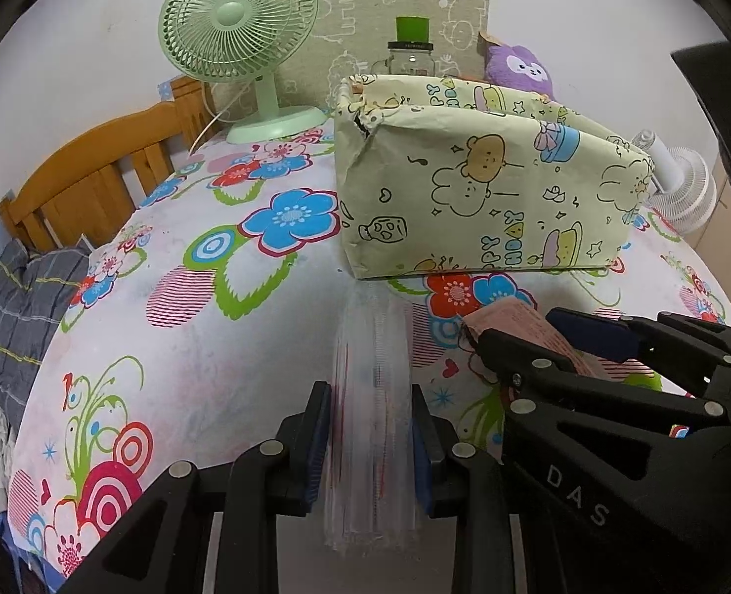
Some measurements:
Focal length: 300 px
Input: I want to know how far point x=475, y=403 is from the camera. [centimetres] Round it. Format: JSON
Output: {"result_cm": 12}
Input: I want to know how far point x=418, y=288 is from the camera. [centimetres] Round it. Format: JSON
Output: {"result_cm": 17}
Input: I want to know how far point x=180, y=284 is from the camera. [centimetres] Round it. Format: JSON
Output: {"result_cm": 18}
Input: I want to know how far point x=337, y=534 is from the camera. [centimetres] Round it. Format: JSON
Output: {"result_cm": 7}
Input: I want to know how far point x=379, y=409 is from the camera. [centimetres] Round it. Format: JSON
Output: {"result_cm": 10}
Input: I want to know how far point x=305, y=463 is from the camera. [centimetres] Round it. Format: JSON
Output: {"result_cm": 7}
